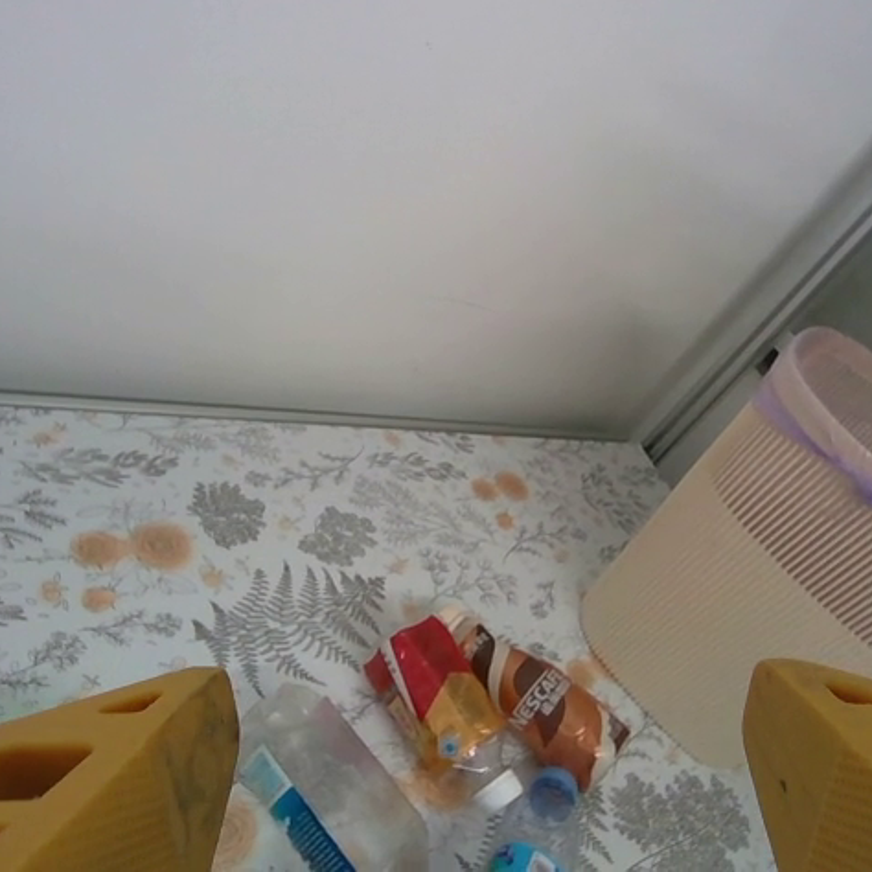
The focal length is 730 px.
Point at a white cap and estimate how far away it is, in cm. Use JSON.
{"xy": [506, 788], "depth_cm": 46.2}
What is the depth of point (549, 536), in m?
0.730
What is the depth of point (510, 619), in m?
0.625
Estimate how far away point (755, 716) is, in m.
0.092
